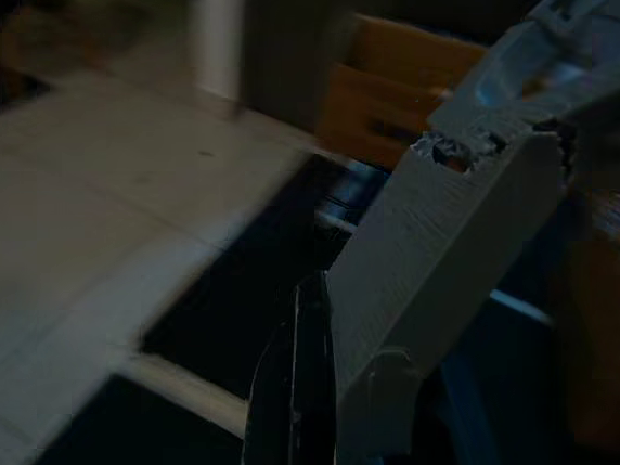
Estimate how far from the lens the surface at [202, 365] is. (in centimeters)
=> 85.0 centimeters
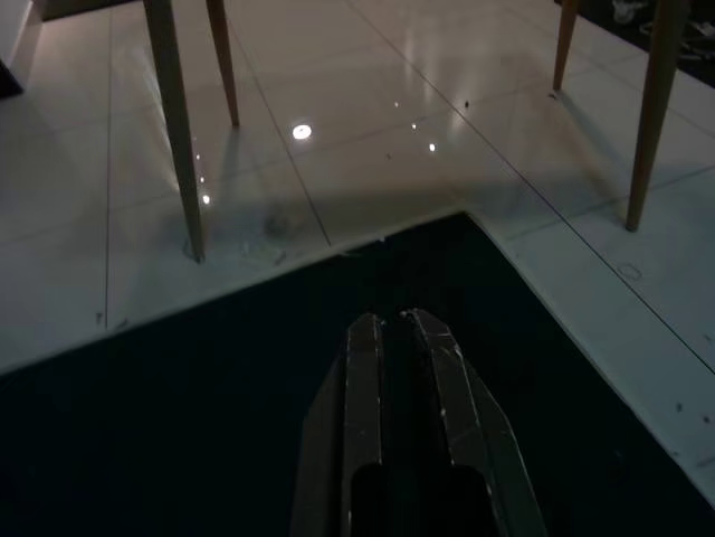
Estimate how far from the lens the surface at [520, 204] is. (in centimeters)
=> 111.6 centimeters
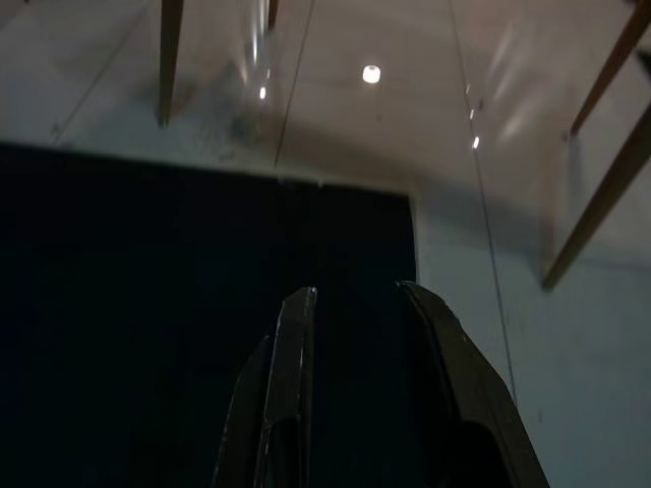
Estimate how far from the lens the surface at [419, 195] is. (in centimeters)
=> 99.9 centimeters
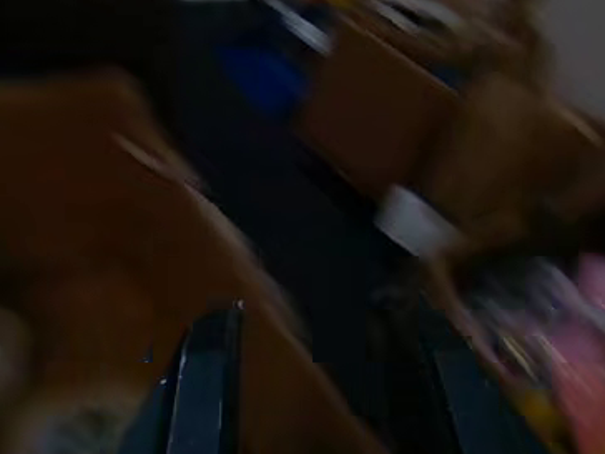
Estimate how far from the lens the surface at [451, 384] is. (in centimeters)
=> 8.3 centimeters
